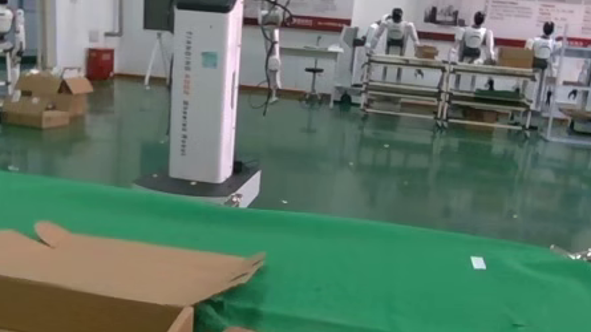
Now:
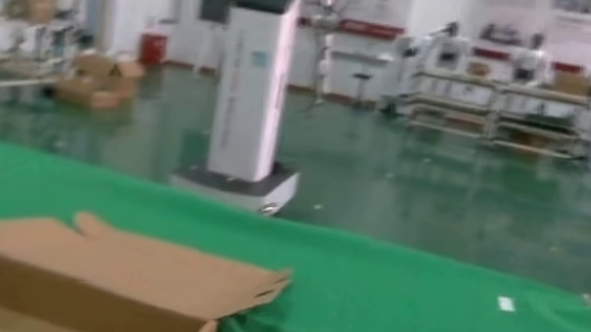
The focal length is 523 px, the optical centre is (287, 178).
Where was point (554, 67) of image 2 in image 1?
[497, 43]
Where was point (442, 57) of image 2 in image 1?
[390, 44]
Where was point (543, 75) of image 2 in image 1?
[488, 51]
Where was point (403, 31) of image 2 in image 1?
[349, 22]
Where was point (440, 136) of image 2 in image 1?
[396, 121]
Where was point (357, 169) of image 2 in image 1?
[319, 161]
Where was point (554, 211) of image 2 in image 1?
[513, 181]
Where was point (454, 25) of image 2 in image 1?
[398, 11]
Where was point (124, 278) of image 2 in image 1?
[92, 278]
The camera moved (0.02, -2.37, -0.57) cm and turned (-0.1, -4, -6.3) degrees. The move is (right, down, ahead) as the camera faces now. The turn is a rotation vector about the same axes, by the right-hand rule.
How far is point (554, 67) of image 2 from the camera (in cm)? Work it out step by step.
In image 1: (497, 43)
Lens distortion: small
Corrected for the turn = (497, 43) rotated by (0.1, 4, 6.3) degrees = (555, 64)
Shift in y = 64 − 67 = -3 px, too small to triangulate
Depth by eye ≈ 593.7 cm
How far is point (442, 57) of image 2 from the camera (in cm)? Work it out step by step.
In image 1: (390, 44)
Lens distortion: small
Corrected for the turn = (390, 44) rotated by (0.1, 4, 6.3) degrees = (443, 55)
Shift in y = 55 − 57 = -2 px, too small to triangulate
Depth by eye ≈ 600.1 cm
